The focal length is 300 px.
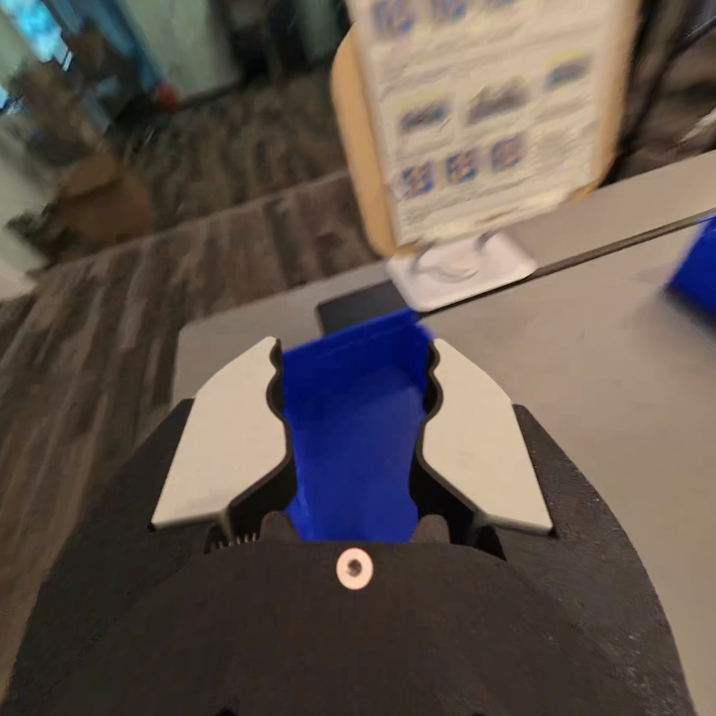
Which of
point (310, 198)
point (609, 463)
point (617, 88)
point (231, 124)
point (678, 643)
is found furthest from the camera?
point (231, 124)

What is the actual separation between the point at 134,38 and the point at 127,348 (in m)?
6.007

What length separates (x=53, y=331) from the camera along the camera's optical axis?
6.352 feet

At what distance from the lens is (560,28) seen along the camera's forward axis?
32.4cm

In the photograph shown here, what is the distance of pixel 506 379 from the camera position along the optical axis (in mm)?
416

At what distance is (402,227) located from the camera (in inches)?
15.41

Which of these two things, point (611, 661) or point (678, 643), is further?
point (678, 643)

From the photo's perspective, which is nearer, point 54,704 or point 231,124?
point 54,704

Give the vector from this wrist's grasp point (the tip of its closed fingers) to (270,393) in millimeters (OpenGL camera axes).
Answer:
(-26, -19, 51)

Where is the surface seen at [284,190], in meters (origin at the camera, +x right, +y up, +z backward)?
(-0.634, 1.445, -2.584)

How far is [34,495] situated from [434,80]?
1920 millimetres

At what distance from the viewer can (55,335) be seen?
1906 mm

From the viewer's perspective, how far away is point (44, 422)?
1483mm

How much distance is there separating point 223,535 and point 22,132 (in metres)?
4.952

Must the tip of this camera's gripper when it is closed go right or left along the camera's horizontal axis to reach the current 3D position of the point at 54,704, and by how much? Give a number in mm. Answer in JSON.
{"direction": "left", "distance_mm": 37}

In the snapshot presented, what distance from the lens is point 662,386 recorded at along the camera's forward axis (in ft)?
1.229

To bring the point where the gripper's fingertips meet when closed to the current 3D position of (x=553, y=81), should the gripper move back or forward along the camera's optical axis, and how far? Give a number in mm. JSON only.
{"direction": "forward", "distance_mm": 200}

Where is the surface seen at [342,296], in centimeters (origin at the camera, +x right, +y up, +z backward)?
(-2.9, 11.6, -56.9)

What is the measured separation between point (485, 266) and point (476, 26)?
317mm

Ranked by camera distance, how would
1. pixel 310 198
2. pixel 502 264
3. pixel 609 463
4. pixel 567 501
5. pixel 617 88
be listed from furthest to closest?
pixel 310 198 → pixel 502 264 → pixel 617 88 → pixel 609 463 → pixel 567 501

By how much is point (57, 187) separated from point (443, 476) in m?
3.659

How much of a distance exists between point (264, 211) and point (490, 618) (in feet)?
9.082

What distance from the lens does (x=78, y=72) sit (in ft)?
12.762

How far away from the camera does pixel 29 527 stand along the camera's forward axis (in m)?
1.176

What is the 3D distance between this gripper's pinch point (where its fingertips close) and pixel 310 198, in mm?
2612

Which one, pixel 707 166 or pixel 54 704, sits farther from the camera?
pixel 707 166

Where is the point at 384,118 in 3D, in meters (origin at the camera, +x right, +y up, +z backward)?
(0.029, 0.264, -0.331)
